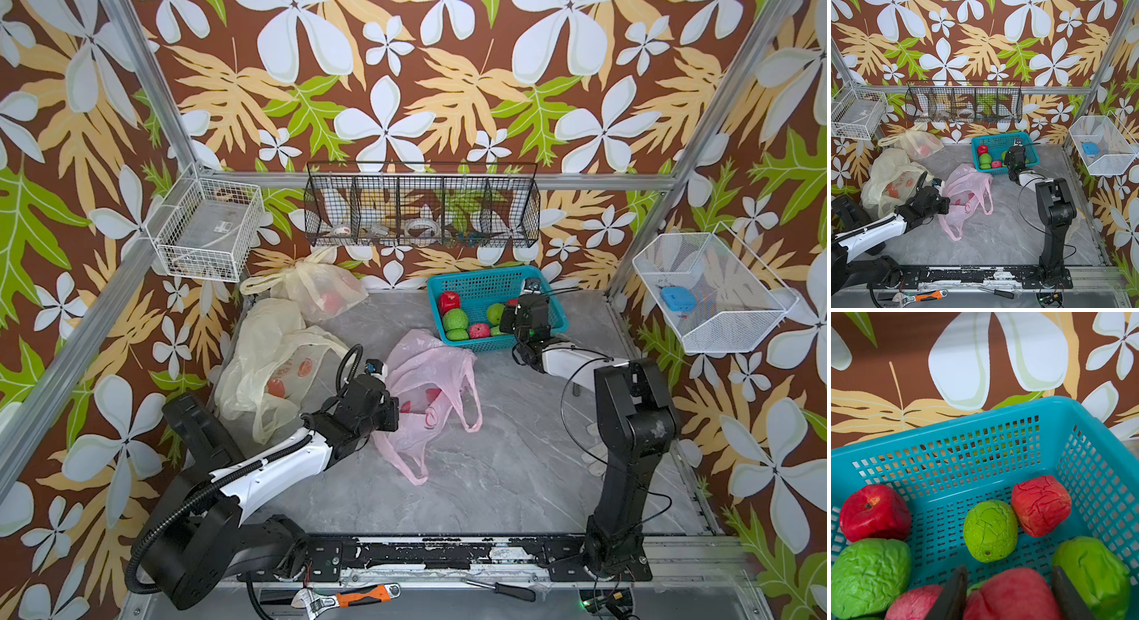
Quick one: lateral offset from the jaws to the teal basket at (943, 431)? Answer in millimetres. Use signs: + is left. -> +81
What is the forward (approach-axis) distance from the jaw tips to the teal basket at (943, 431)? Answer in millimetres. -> 167
